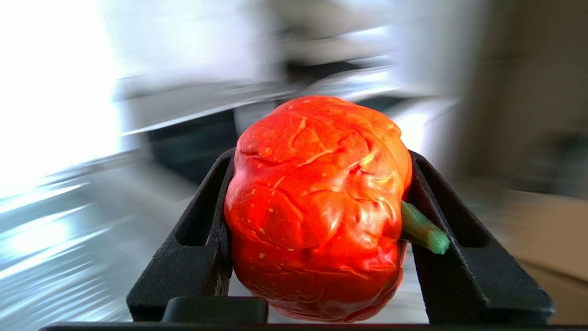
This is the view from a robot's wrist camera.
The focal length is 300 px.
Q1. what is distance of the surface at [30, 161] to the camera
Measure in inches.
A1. 16.5 inches

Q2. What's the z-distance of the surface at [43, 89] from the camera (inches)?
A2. 15.9 inches

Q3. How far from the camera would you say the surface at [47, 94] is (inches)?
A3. 16.1 inches

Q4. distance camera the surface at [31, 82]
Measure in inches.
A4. 15.5 inches

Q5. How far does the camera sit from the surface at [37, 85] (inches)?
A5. 15.7 inches

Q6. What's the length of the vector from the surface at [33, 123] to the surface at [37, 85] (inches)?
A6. 2.1 inches

